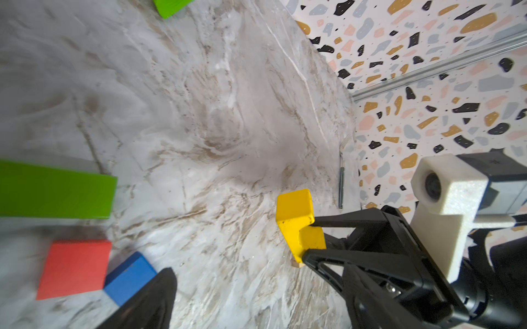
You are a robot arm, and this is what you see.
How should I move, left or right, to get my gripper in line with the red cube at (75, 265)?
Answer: left
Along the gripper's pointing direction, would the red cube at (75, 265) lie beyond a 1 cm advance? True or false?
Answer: true
